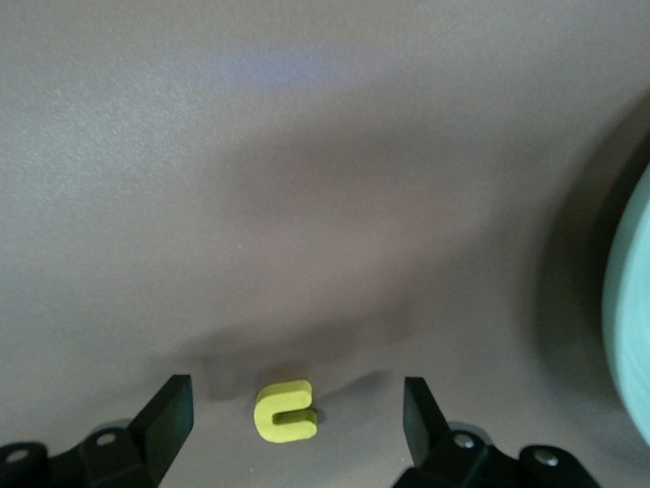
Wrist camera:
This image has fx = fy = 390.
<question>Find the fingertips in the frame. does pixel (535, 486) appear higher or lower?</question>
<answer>lower</answer>
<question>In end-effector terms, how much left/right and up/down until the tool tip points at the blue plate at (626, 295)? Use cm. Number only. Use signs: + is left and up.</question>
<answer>-11.0, 4.7</answer>
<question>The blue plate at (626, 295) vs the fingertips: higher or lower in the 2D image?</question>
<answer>higher</answer>
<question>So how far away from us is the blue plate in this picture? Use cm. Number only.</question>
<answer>13.0</answer>
